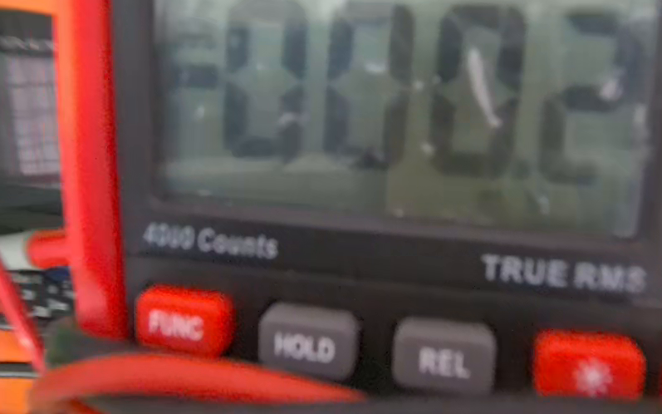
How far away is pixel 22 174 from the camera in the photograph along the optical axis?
0.494 ft

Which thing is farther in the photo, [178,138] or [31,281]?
[31,281]

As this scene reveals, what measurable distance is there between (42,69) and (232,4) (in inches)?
4.26

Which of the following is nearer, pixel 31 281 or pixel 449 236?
pixel 449 236

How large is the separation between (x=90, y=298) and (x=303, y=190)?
1.17 inches

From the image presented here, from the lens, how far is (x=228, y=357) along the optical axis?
0.070 m

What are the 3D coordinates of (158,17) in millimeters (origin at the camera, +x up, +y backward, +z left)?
(20, -64, 19)

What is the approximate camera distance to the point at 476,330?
60mm

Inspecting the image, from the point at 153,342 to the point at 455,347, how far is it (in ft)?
0.117

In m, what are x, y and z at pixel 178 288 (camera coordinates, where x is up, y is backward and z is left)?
(-0.009, -0.070, 0.018)

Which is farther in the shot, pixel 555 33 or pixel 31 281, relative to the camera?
pixel 31 281

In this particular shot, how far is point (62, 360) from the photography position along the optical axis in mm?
71

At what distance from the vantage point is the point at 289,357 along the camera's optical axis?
6.5cm

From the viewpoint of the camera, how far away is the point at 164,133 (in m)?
0.067

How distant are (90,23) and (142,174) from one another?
0.017m

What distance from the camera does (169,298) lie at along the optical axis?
0.224 feet

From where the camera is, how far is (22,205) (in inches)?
5.93
